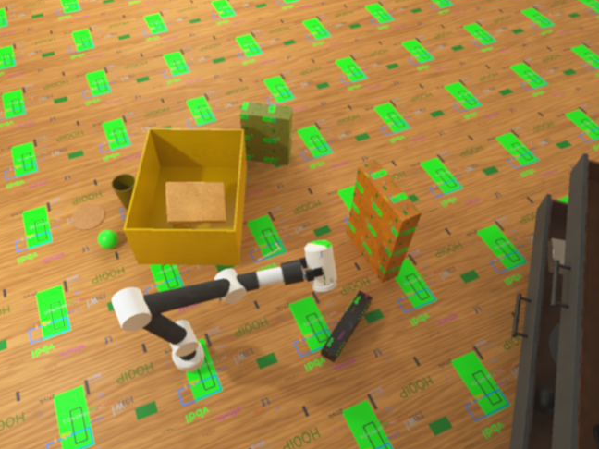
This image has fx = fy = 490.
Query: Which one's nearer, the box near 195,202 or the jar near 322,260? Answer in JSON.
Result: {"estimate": "jar"}
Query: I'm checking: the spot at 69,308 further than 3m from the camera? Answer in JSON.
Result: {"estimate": false}
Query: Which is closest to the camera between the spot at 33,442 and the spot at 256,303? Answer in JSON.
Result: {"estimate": "spot at 33,442"}
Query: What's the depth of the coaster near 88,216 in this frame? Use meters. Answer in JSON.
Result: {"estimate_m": 1.53}
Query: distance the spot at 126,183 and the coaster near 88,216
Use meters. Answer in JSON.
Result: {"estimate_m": 0.16}
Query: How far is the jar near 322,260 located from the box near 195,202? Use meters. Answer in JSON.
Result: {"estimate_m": 0.43}
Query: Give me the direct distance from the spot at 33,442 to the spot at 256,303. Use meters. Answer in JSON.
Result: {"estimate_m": 0.64}
